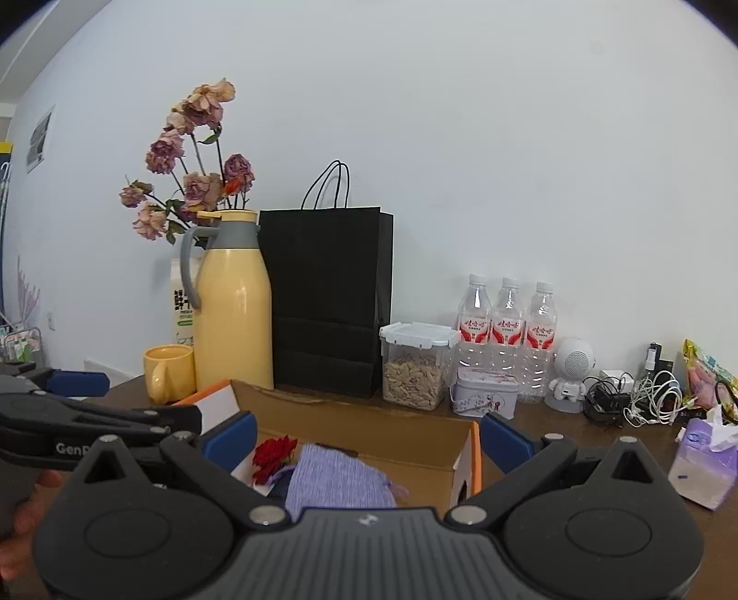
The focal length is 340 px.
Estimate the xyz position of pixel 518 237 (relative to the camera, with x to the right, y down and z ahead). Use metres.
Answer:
(0.281, -0.182, 0.589)

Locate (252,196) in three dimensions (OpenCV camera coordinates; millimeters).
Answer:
(-271, -316, 718)

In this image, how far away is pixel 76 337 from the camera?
1.047 m

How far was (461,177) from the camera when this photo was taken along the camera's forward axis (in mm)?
595

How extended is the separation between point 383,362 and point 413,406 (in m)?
0.091

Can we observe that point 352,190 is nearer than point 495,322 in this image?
No

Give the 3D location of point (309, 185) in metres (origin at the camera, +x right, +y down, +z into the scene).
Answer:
(-0.128, -0.314, 0.678)

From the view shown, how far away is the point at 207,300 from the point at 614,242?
746 mm

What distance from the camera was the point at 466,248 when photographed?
621 mm

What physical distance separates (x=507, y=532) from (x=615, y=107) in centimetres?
81.9

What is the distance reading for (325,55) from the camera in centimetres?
60.0

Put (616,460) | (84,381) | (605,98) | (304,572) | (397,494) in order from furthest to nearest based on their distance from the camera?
(605,98) → (397,494) → (84,381) → (616,460) → (304,572)

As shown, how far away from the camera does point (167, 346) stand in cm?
55.9

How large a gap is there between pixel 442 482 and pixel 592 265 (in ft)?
1.650

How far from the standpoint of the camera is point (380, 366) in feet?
2.031

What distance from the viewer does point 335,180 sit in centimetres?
66.0

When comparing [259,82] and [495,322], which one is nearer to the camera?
[495,322]

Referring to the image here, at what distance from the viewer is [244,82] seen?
2.179 feet

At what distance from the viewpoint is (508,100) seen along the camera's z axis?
53.1cm

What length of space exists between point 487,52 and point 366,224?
0.486m

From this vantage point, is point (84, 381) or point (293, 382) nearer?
point (84, 381)

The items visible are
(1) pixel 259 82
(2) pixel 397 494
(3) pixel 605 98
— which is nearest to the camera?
(2) pixel 397 494

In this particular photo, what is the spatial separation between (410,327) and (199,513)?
1.845ft
